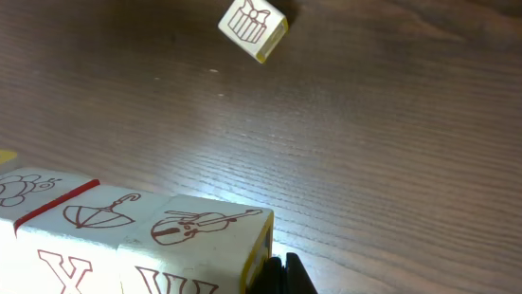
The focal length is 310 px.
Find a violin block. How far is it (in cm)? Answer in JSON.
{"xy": [195, 252], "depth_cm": 7.9}
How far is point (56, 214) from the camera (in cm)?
9.3
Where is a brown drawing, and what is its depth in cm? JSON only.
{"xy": [4, 194], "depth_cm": 10.0}
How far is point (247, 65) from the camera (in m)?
0.218
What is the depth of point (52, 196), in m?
0.100
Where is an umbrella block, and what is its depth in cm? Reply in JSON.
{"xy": [69, 238], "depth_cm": 8.3}
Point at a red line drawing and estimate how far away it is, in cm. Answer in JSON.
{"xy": [208, 222], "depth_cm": 9.4}
